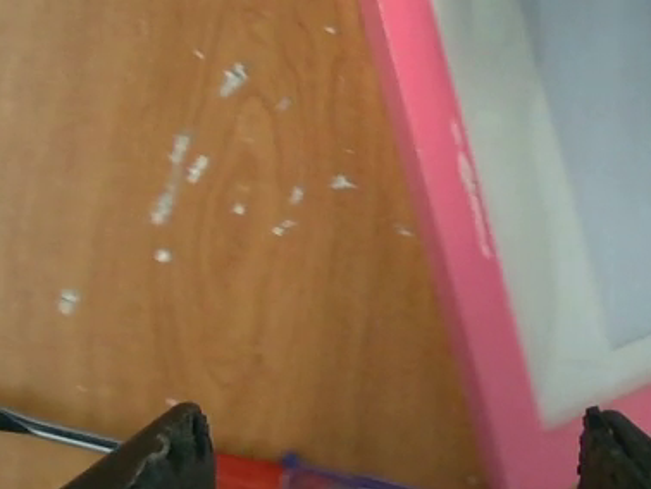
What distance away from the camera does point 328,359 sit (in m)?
0.246

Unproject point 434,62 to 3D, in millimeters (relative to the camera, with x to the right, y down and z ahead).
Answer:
(40, -67, 242)

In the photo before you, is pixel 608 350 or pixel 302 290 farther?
pixel 608 350

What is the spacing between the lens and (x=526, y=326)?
0.266m

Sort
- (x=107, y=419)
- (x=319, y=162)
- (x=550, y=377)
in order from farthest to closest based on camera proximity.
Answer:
(x=550, y=377)
(x=319, y=162)
(x=107, y=419)

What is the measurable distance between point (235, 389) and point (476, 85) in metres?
0.148

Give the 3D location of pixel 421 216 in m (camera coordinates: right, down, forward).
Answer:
(0.036, -0.011, 0.252)

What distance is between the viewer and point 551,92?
0.273 m

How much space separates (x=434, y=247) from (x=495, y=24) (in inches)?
3.87

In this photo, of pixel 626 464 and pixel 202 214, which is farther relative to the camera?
pixel 202 214

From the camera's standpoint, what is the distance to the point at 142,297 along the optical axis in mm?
230

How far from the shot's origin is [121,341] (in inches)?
8.99

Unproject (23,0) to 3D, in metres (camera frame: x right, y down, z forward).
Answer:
(-0.097, -0.079, 0.222)

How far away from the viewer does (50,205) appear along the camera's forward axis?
0.224m

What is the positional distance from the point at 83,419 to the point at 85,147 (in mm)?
87

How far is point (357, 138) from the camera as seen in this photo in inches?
9.90

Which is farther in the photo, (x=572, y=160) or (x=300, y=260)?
(x=572, y=160)

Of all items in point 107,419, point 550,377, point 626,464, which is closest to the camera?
point 626,464

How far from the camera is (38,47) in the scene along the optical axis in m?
0.224

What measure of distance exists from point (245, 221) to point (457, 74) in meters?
0.102

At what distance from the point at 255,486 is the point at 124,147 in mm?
118

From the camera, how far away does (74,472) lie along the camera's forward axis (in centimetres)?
22.4

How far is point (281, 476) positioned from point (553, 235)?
0.142 m
